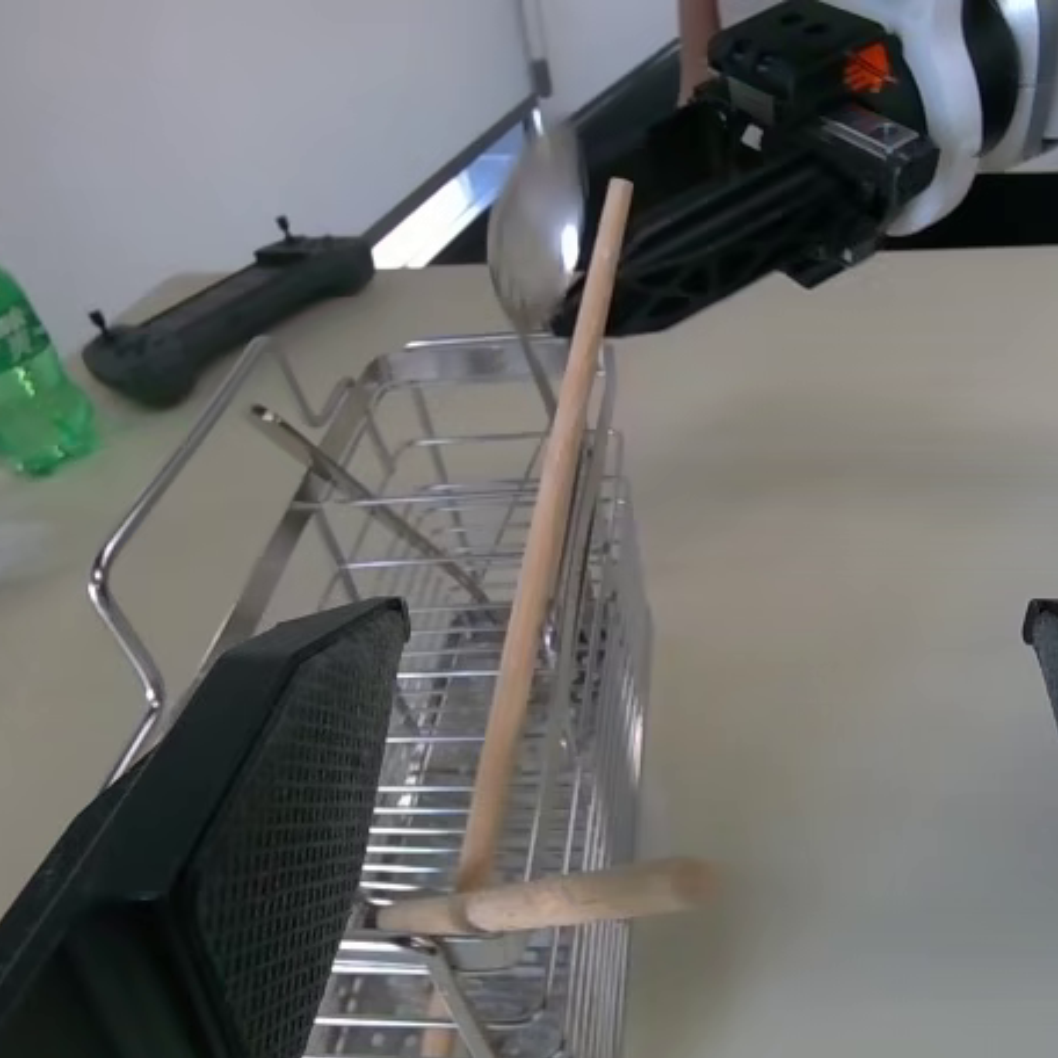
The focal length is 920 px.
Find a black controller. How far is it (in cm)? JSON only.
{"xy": [151, 360], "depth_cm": 57.9}
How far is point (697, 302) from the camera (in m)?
0.20
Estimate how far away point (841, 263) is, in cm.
21.1
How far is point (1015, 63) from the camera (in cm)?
22.1
